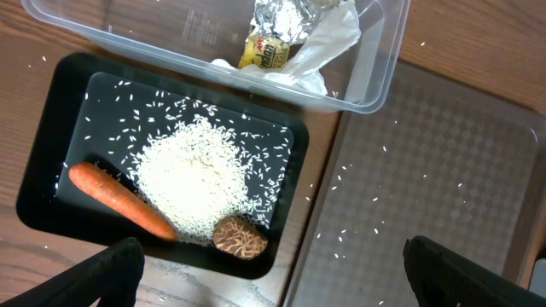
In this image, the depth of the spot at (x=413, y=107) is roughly thirty-six centimetres.
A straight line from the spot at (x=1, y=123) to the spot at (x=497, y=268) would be sixty-five centimetres long.
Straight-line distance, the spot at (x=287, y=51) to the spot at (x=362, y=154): sixteen centimetres.
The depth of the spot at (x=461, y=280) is seven centimetres.
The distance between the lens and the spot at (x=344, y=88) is thirty-five centimetres.
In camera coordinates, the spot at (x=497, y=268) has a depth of thirty-eight centimetres.
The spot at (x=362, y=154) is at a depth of thirty-five centimetres.
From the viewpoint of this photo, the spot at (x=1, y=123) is thirty-one centimetres away.
